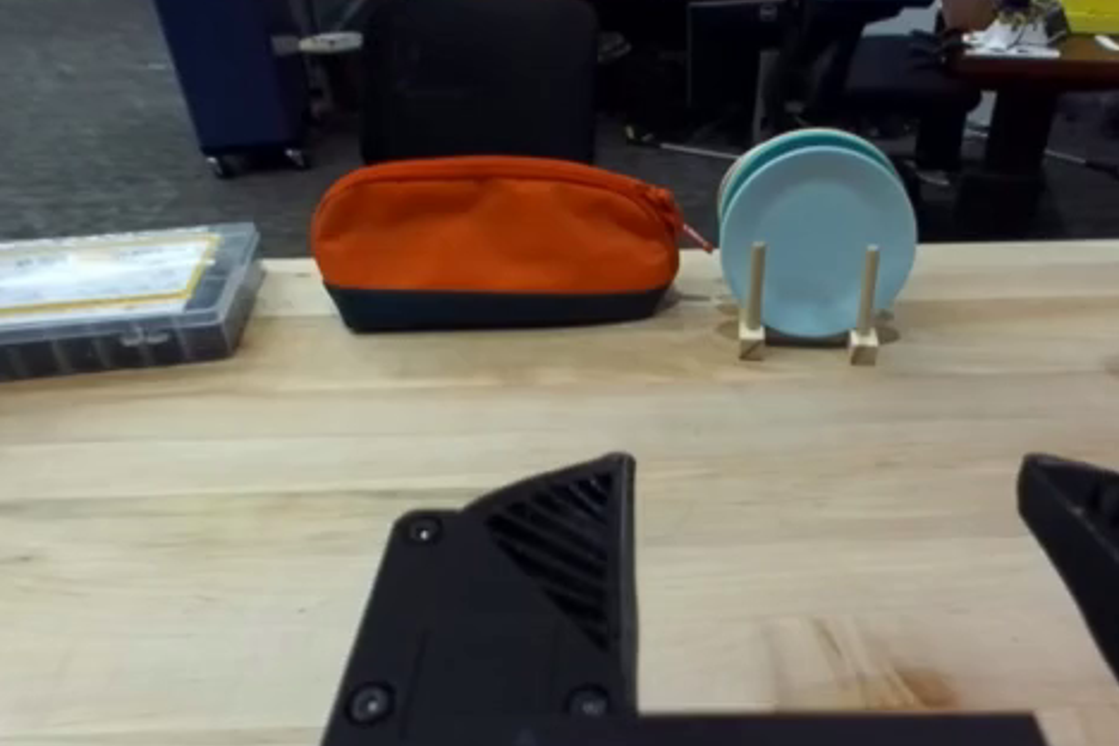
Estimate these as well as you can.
Operator: What would a ruler say the orange pouch is, lengthwise? [inches]
Robot: I'd guess 9.1 inches.
Operator: Can you estimate how wide the orange pouch actually is? [inches]
Robot: Just about 4.2 inches.
